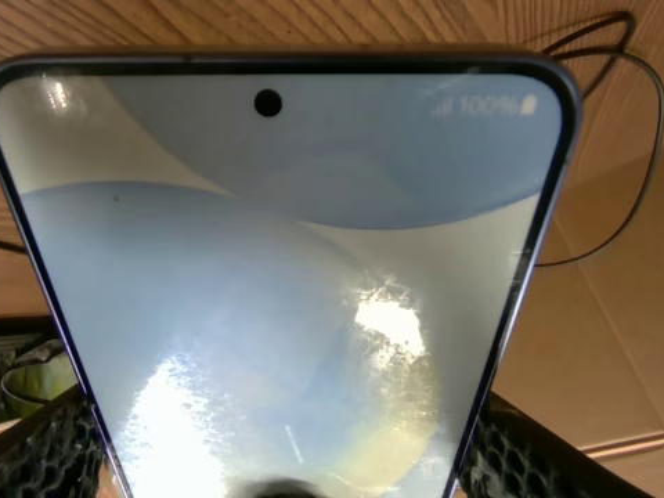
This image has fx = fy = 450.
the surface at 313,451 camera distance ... 92 millimetres.
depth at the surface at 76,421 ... 76 millimetres.
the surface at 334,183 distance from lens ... 61 millimetres.
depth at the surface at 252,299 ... 71 millimetres.
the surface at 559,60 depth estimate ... 351 millimetres.
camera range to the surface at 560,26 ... 306 millimetres.
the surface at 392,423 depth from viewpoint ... 88 millimetres.
